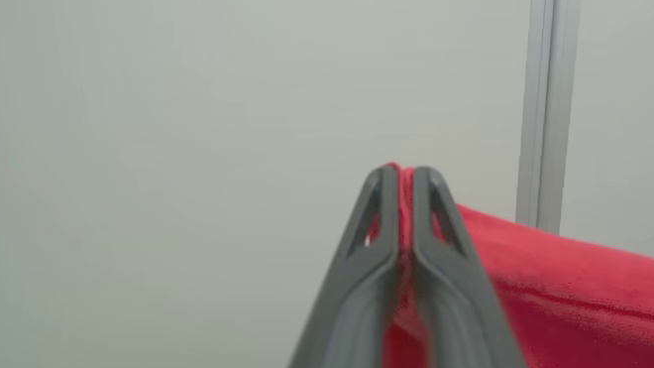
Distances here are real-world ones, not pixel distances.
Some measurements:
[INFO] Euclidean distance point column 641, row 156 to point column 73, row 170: 77.1 cm
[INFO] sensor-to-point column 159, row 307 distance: 71.6 cm
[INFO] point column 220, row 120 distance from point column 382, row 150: 21.4 cm
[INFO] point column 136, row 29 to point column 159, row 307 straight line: 37.0 cm
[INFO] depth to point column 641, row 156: 61.8 cm
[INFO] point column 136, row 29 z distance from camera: 64.4 cm
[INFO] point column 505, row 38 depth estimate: 60.6 cm
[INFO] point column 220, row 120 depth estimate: 65.8 cm
